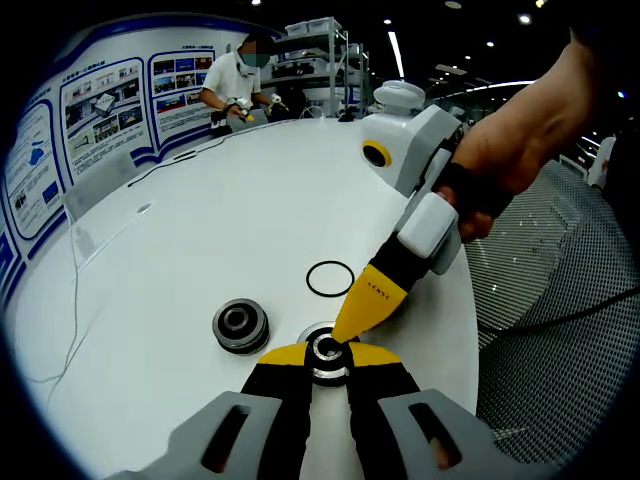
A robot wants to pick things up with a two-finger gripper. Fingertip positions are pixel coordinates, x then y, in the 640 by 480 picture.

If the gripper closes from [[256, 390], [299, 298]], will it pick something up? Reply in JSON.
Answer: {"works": false, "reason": "slips"}

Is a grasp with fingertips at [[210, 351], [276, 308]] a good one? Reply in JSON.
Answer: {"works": true}

